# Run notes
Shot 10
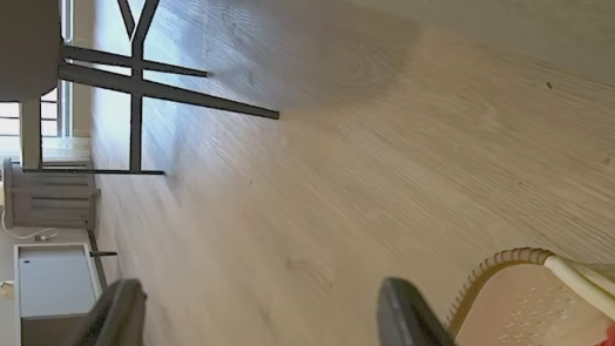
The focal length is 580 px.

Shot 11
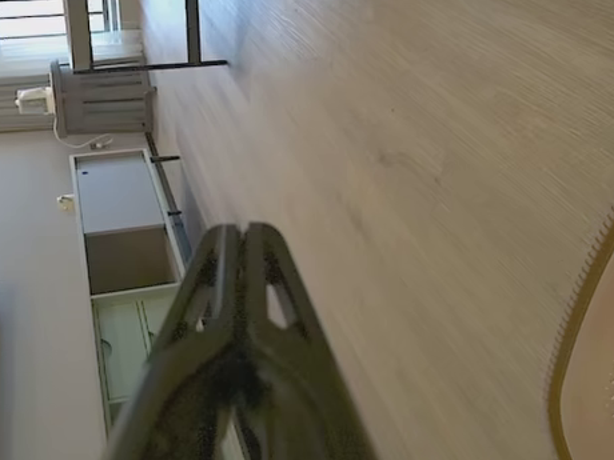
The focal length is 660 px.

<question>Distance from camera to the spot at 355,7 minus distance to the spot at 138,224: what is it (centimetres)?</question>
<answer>About -144 centimeters</answer>
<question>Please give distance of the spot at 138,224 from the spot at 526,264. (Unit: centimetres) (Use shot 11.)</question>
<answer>About 197 centimeters</answer>
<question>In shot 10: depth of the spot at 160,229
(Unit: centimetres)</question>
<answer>About 210 centimeters</answer>
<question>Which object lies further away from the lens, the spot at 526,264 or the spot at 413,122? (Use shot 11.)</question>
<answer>The spot at 413,122</answer>
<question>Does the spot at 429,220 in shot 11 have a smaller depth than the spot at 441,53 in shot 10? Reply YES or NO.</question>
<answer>NO</answer>
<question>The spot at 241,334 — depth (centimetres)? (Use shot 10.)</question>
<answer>About 134 centimeters</answer>
